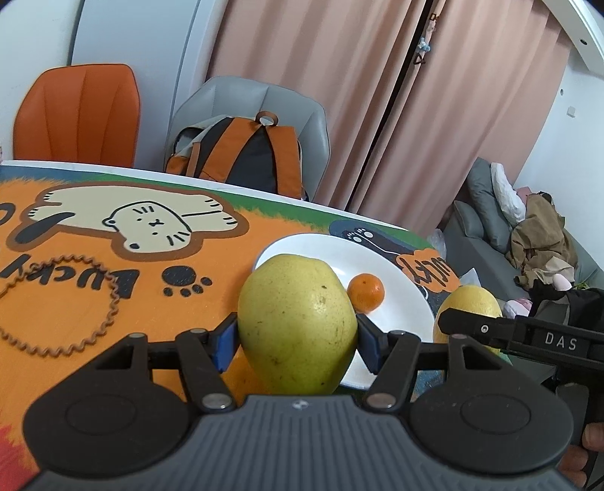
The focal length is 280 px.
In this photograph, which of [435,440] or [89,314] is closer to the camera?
[435,440]

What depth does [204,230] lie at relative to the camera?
0.35 metres

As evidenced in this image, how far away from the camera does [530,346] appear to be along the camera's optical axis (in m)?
0.11

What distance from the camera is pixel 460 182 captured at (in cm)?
180.4

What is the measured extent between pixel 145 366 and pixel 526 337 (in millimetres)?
177

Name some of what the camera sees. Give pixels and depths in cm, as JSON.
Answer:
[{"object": "round white plate", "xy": [400, 287], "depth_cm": 33.1}, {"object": "greenish-yellow pear-shaped fruit", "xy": [298, 324], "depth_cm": 11.5}, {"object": "small orange mandarin", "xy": [365, 292], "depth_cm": 29.6}, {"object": "orange chair", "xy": [79, 113], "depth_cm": 64.5}, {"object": "orange-and-black backpack", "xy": [245, 155], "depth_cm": 66.9}]

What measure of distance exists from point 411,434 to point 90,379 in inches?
3.23

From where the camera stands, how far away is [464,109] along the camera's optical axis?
1425 millimetres

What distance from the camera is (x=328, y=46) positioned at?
1.15 metres

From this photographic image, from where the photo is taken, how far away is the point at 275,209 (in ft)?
1.49

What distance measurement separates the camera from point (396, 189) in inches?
67.87

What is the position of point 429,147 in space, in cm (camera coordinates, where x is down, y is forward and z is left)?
(-66.5, 156.8, -82.9)

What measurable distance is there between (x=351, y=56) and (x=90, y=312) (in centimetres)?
154.0

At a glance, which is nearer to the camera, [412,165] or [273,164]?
[273,164]

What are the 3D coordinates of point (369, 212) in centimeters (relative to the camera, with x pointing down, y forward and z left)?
(-25.7, 180.7, -46.2)

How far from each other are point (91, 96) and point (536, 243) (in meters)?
2.55

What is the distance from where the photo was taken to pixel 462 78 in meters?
1.28

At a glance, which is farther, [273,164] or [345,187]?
[345,187]
